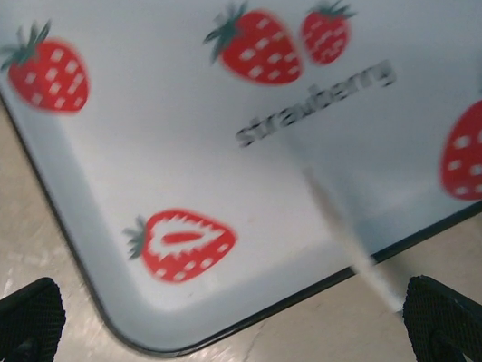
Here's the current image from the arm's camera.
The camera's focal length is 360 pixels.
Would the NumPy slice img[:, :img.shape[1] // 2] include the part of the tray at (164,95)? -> Yes.
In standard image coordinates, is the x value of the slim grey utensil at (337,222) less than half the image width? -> No.
